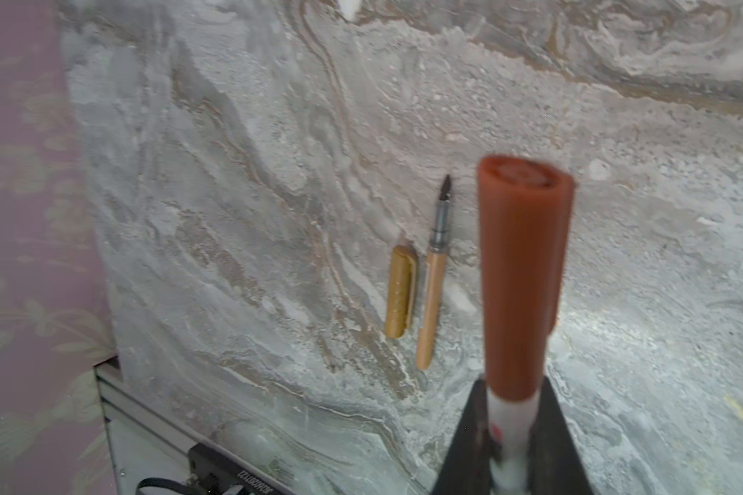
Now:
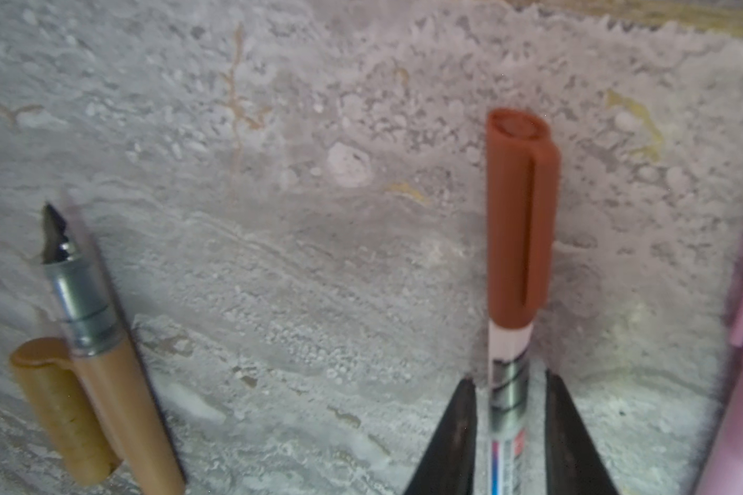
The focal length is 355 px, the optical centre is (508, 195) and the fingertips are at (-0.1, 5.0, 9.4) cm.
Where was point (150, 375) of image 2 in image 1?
[444, 277]
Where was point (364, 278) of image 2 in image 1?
[589, 228]
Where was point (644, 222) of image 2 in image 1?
out of view
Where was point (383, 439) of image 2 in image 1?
[571, 338]
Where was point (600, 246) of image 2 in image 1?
[725, 222]
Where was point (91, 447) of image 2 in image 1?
[400, 314]
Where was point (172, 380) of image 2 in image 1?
[455, 281]
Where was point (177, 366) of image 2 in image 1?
[462, 273]
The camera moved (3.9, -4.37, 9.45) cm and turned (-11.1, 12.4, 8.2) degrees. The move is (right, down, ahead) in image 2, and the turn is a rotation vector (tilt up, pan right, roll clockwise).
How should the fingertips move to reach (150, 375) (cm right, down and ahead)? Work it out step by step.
Same point in image 1: (444, 277)
Lens distortion: small
Without the rotation = (444, 277) rotated by (11.1, -12.4, -8.2) degrees = (371, 224)
Disparity in x = 371 - 150 = 221 px
Pixels from centre = 371 - 508 = -137 px
Depth = (focal length · move right - pixels from centre · move ahead) / disparity = (355 · 3.9 - (-137) · 9.45) / 221 = (1384.5 - (-1294.65)) / 221 = 2679.15 / 221 = 12.1 cm
Right of the camera ≈ -12.2 cm
Down from the camera ≈ 5.8 cm
Offset = (right, down, depth) - fingertips = (-12.2, 5.8, 12.1) - (-0.1, 5.0, 9.4) = (-12.1, 0.8, 2.7) cm
Between the fingers? no
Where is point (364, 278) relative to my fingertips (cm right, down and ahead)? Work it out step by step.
Same point in image 1: (589, 228)
Lens distortion: small
Without the rotation = (589, 228) rotated by (11.1, -12.4, -8.2) degrees = (510, 153)
Disparity in x = 510 - 364 = 146 px
Pixels from centre = 510 - 508 = 2 px
Depth = (focal length · move right - pixels from centre · move ahead) / disparity = (355 · 3.9 - 2 · 9.45) / 146 = (1384.5 - 18.9) / 146 = 1365.6 / 146 = 9.4 cm
Right of the camera = (x - centre x) · depth / focal length = (364 - 508) · 9.4 / 355 = -3.8 cm
Down from the camera = (y - centre y) · depth / focal length = (278 - 195) · 9.4 / 355 = 2.2 cm
Offset = (right, down, depth) - fingertips = (-3.8, 2.2, 9.4) - (-0.1, 5.0, 9.4) = (-3.7, -2.8, 0.0) cm
Between the fingers? no
